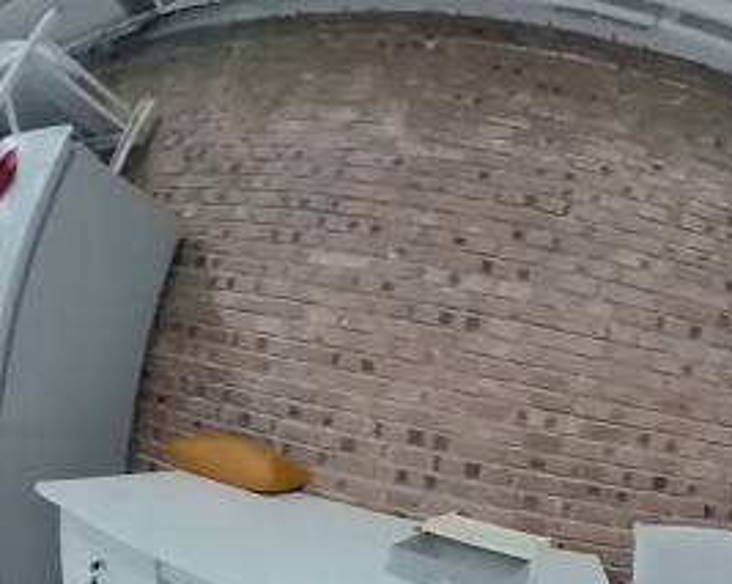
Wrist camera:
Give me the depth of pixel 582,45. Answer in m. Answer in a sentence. It's roughly 1.39m from the lens.
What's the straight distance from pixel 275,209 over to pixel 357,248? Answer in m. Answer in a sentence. I'd say 0.35m.
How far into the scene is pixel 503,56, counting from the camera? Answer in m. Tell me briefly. Maybe 1.46m.
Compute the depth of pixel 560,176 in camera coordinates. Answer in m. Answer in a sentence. The depth is 1.23m.
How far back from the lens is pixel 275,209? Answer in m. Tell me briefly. About 1.54m.
